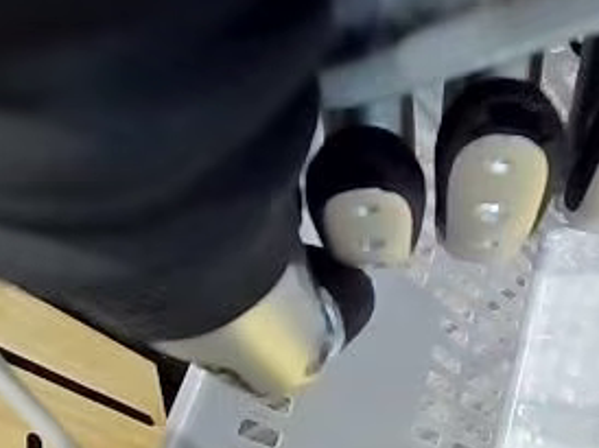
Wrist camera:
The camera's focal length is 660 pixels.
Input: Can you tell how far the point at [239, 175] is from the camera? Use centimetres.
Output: About 7.1 centimetres from the camera.
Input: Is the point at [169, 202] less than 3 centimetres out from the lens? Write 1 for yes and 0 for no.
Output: 0
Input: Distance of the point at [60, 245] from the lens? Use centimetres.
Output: Depth: 7.3 centimetres.
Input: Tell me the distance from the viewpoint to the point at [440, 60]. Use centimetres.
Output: It's roughly 6.9 centimetres from the lens.
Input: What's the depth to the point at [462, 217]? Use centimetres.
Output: About 10.0 centimetres from the camera.
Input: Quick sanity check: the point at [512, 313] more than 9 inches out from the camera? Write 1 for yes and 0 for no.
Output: 1
